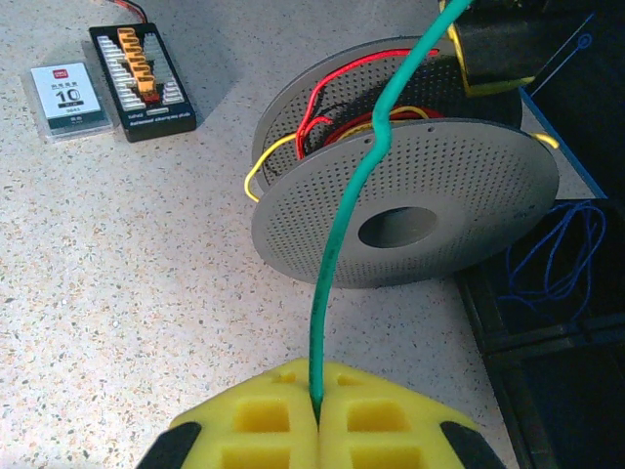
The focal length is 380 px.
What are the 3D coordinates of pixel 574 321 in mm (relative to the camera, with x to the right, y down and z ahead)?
(203, 65, 295)

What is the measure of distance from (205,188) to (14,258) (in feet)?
0.52

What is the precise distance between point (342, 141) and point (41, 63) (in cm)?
37.3

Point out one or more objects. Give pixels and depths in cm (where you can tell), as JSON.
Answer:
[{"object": "green cable", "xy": [329, 259]}, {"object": "white card", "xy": [67, 98], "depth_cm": 35.6}, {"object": "spool", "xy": [420, 216], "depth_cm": 25.1}]

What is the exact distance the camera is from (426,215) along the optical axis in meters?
0.25

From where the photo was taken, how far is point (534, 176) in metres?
0.21

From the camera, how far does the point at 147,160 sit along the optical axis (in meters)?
0.36

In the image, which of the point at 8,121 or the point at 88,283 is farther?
the point at 8,121

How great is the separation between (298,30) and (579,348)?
1.555 ft

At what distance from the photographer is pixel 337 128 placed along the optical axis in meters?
0.25

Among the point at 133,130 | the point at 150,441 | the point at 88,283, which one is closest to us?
the point at 150,441

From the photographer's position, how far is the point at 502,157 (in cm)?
19.3

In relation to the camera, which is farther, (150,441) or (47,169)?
(47,169)

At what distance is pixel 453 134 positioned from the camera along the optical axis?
17.8 centimetres

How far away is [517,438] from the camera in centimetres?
29.1

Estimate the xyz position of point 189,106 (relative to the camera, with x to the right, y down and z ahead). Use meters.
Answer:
(-0.123, -0.131, 0.377)

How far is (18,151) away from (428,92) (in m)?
0.34

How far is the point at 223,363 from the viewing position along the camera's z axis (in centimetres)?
29.4
